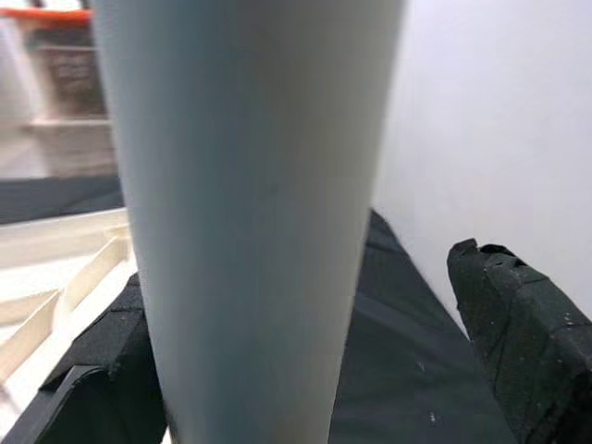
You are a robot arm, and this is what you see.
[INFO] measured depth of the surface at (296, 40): 40 millimetres.
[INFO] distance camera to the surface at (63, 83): 940 millimetres.
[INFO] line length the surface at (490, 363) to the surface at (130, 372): 72 millimetres.
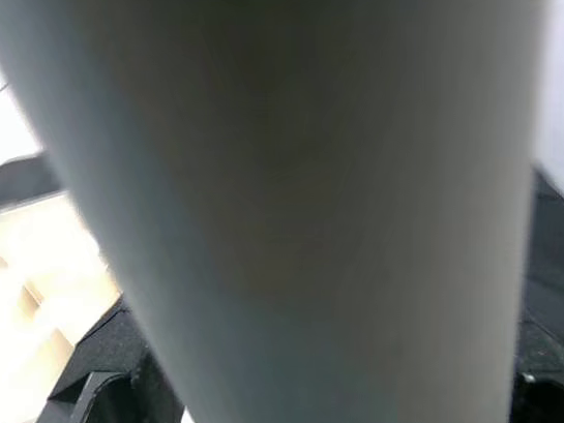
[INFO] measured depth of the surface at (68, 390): 62 millimetres.
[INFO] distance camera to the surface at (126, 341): 67 millimetres.
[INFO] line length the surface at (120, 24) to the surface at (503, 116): 40 millimetres.
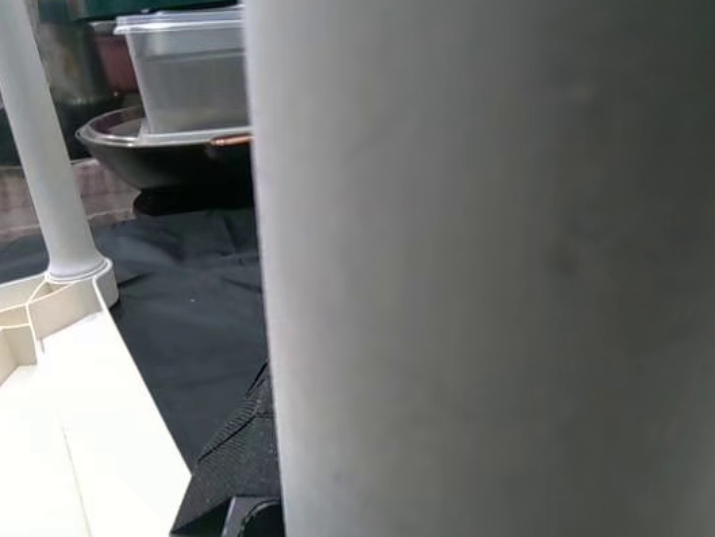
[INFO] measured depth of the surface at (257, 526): 64 millimetres.
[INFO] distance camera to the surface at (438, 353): 47 millimetres.
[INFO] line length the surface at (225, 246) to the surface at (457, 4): 551 millimetres.
